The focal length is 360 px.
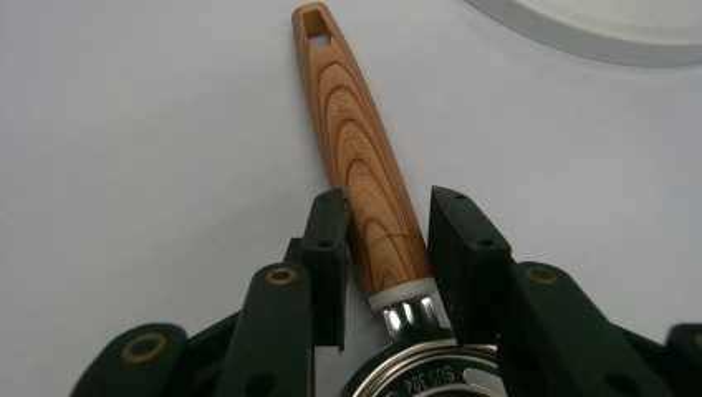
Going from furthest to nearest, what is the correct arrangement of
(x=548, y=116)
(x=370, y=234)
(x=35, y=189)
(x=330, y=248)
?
(x=548, y=116)
(x=35, y=189)
(x=370, y=234)
(x=330, y=248)

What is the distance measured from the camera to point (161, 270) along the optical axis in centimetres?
11.2

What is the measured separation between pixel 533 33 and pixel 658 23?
0.178ft

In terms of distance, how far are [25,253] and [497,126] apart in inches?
6.61

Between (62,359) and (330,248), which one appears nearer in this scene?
(330,248)

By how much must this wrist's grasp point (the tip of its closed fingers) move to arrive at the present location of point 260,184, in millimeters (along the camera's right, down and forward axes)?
(-41, -12, 12)

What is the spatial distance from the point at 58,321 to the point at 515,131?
167 millimetres

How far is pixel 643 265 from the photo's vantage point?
0.407 ft

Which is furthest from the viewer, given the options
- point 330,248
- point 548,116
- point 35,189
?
point 548,116

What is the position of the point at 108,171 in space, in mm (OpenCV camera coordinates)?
(-84, -10, 123)

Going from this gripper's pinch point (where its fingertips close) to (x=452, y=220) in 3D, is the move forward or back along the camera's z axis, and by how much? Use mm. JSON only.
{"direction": "back", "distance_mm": 34}

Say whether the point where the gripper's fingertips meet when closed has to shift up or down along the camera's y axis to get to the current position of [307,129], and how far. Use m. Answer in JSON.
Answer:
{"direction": "up", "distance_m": 0.033}

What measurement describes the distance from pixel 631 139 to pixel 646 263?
0.168 ft

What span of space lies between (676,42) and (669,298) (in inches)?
4.35

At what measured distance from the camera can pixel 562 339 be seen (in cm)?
5.3

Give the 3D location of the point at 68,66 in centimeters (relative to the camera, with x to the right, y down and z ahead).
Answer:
(-10.9, -5.1, 13.8)

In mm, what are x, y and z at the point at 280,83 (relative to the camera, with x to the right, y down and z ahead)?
(-28, -46, 142)

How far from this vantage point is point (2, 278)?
0.108 metres

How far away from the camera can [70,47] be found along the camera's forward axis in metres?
0.141

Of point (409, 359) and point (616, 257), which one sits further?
point (616, 257)

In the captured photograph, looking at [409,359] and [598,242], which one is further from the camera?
[598,242]

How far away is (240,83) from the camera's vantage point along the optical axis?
14.0 centimetres

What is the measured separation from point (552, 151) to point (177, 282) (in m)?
0.141

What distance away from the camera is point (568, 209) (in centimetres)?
13.0

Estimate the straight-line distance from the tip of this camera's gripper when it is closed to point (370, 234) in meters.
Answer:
0.021

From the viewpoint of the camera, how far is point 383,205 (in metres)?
0.095

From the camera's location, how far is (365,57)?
149mm
